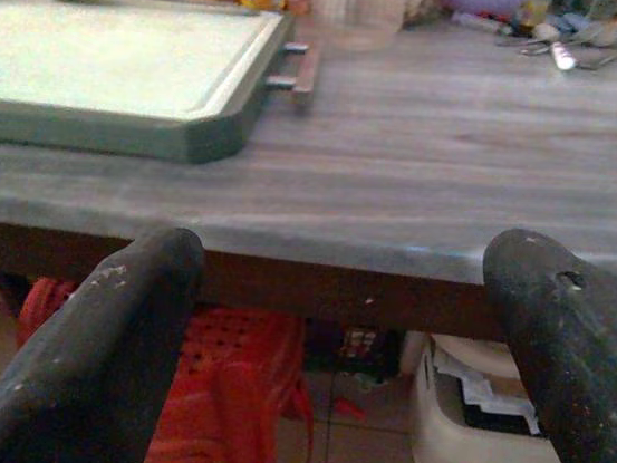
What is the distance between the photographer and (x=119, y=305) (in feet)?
0.221

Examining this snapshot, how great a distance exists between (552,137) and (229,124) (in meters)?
0.205

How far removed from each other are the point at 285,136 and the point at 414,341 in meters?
0.728

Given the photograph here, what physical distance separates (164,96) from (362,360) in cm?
82.9

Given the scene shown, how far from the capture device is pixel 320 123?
0.896ft

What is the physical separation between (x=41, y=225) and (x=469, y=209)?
0.612 feet

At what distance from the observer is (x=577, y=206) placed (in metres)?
0.217

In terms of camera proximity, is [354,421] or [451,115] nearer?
[451,115]

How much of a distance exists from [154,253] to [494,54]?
471 millimetres

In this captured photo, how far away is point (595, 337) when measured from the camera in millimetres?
63

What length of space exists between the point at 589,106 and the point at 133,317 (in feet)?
1.254

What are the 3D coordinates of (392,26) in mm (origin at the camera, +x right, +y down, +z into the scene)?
(82, -201, 438)

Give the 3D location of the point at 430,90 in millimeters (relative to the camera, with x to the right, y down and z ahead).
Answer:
(93, -108, 343)

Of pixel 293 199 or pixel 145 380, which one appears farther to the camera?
pixel 293 199

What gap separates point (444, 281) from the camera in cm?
18.6

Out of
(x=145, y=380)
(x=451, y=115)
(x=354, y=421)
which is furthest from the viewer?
(x=354, y=421)

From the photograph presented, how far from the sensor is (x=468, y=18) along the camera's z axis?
1.809 ft

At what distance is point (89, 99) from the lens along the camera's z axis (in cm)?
22.4

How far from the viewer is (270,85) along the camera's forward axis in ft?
0.969

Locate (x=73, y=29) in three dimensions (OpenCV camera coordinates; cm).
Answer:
(-17.4, -14.9, 33.4)

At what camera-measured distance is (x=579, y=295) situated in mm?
69

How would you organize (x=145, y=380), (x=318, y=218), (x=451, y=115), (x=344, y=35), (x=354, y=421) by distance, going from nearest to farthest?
(x=145, y=380) < (x=318, y=218) < (x=451, y=115) < (x=344, y=35) < (x=354, y=421)

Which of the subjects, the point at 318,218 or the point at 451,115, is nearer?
the point at 318,218
